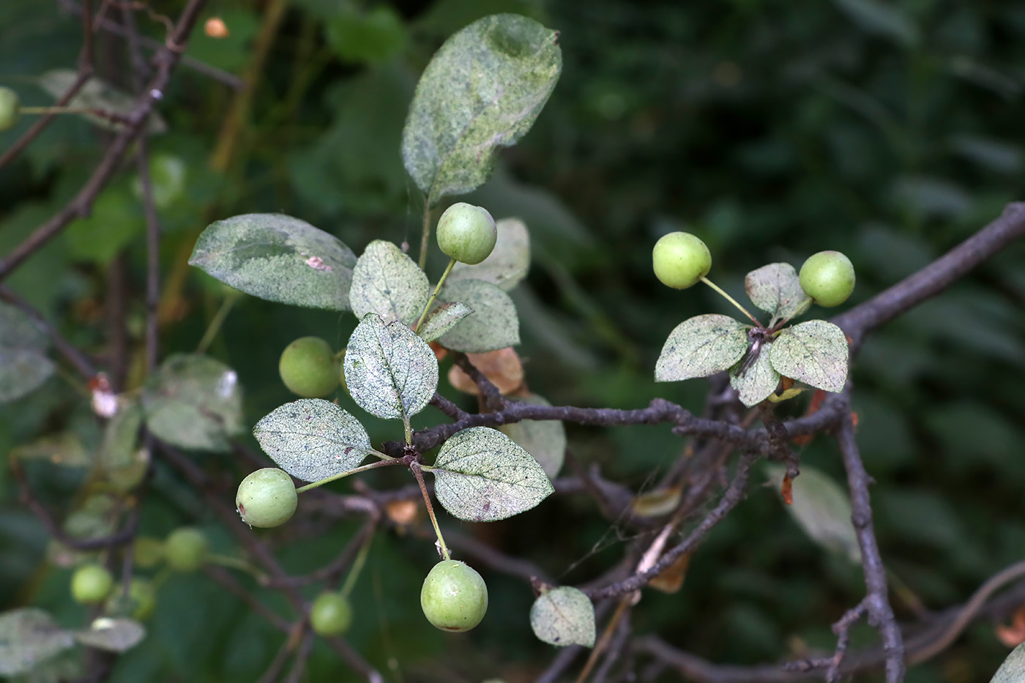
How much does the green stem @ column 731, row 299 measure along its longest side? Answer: Roughly 2.3 centimeters
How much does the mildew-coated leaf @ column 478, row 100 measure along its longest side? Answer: Roughly 6.5 centimeters
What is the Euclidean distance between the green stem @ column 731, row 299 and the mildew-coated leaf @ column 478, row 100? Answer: Roughly 10.4 centimeters
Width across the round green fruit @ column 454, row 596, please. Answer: Roughly 1.9 centimeters
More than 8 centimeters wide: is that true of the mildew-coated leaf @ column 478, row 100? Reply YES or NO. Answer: NO
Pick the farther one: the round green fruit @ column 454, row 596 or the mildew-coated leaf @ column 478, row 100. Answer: The mildew-coated leaf
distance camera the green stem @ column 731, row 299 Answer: Roughly 32.9 centimeters
